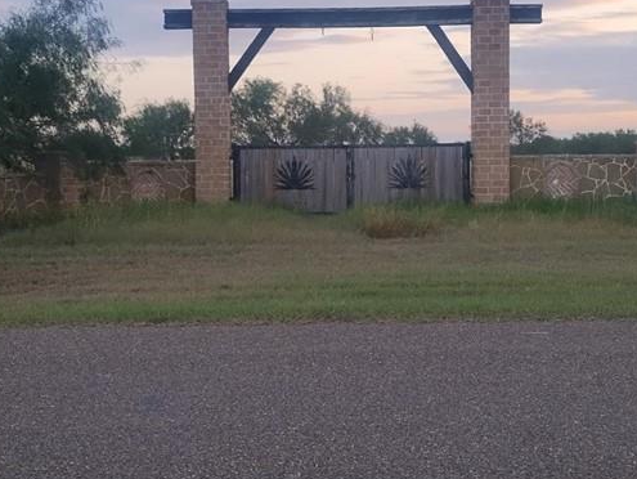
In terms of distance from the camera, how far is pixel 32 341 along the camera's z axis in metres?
9.97

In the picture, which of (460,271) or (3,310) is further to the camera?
(460,271)

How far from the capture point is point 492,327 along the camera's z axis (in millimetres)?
10249

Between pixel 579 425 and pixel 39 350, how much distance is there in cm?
473

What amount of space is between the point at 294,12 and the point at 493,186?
5.58 metres

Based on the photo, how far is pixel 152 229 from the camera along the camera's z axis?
1860 cm

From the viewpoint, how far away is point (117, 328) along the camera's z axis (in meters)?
10.5

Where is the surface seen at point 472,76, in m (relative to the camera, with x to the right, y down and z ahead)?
(3.26, -3.44, 23.62)

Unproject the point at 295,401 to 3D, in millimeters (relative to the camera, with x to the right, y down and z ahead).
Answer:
(-158, 1090, 7639)

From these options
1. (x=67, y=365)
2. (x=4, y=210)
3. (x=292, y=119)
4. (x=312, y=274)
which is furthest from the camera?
(x=292, y=119)

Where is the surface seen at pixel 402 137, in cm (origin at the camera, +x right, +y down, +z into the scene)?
(276, -338, 3699)

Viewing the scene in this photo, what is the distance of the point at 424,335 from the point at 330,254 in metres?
6.24

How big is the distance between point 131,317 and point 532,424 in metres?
5.06

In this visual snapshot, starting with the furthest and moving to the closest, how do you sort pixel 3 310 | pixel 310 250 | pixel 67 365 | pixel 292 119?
1. pixel 292 119
2. pixel 310 250
3. pixel 3 310
4. pixel 67 365

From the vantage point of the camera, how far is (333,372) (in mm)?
8505

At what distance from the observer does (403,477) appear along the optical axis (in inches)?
237

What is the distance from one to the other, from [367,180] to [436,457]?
17.9 m

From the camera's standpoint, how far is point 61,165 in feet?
73.0

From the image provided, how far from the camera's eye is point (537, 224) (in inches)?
765

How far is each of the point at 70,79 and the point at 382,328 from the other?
1224cm

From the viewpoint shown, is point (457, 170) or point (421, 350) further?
point (457, 170)

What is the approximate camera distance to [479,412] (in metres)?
7.30
